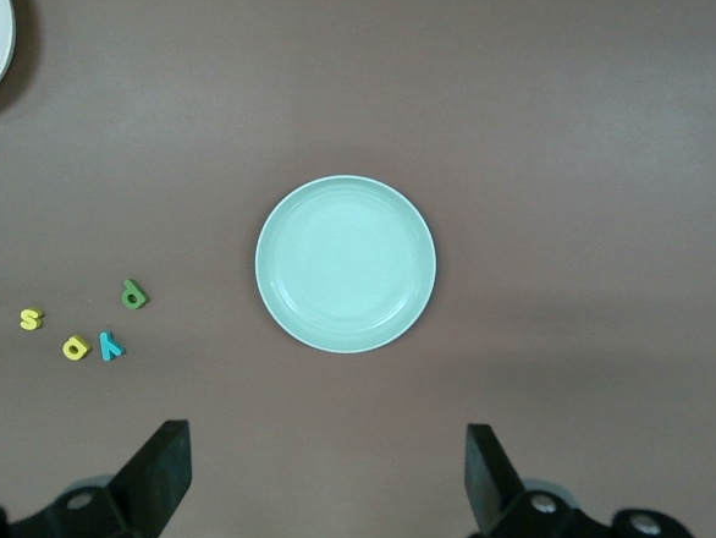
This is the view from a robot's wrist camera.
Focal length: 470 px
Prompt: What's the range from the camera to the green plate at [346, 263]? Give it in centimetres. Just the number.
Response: 53.6

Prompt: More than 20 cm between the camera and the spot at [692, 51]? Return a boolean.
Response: True

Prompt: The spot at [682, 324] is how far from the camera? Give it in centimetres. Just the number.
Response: 54.9

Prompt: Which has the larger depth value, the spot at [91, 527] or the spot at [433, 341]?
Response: spot at [433, 341]

